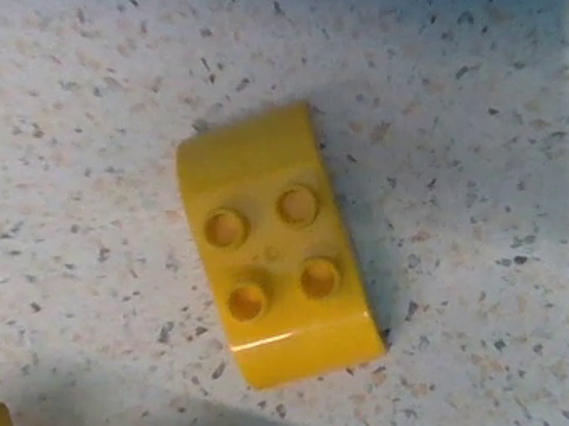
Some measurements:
Input: What distance separates pixel (x=125, y=266) from the camera (cm)?
Output: 16.6 centimetres
Input: Camera-wise, pixel (x=110, y=192) or pixel (x=315, y=278), which is closer?
Output: pixel (x=315, y=278)
Input: Please give distance of the yellow brick near (x=278, y=243) from pixel (x=85, y=164). Measure in cm.
Output: 5.8 centimetres
Input: Could you estimate how far the yellow brick near (x=278, y=243) is from the camera (cm)?
Output: 14.1 centimetres
Input: Pixel (x=74, y=74) is less than 11 centimetres from camera, true? Yes or no?
Output: no
